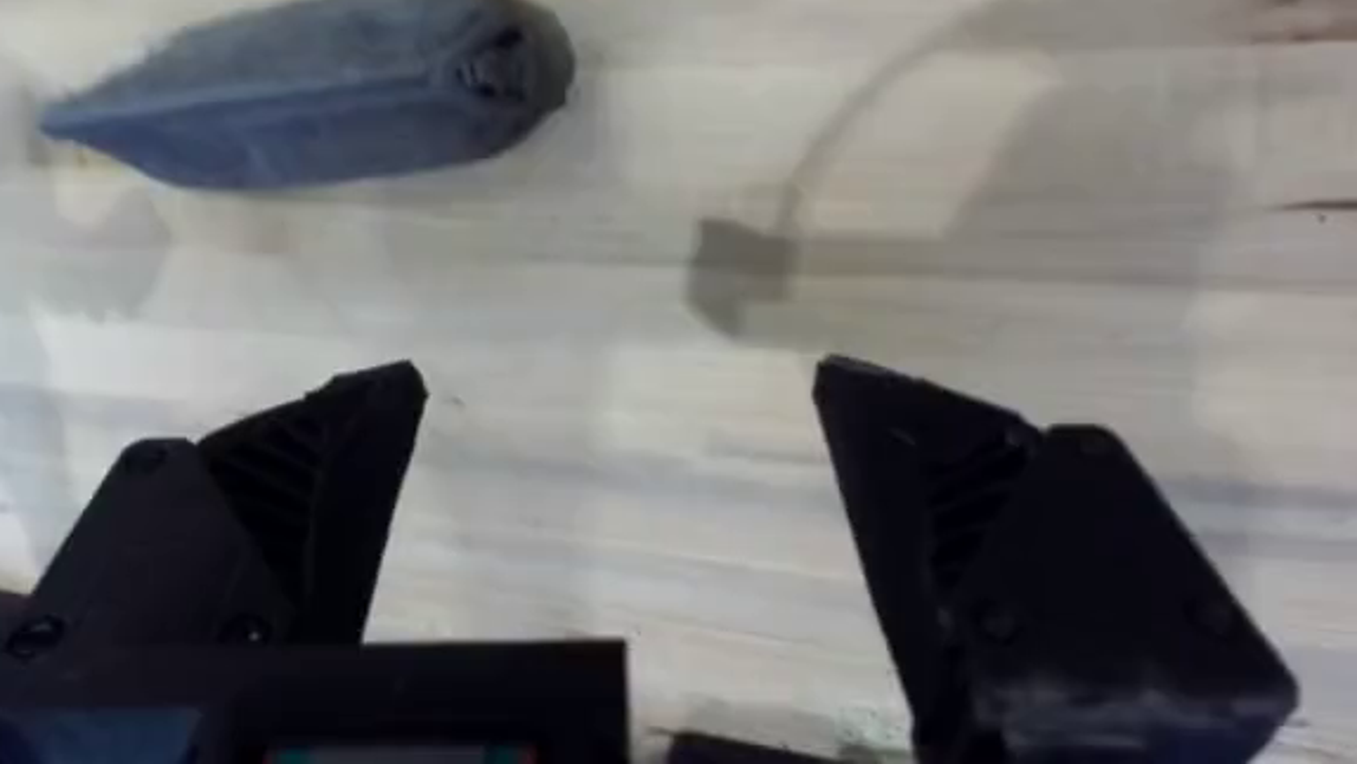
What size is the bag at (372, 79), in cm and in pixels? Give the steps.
True size ≈ 23.8 cm
Edge pixels: (47, 134), (569, 47)
Apparent size = √((569 − 47)² + (134 − 47)²) = 529 px
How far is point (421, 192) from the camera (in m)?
0.433
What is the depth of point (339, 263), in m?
0.457
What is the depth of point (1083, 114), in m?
0.337
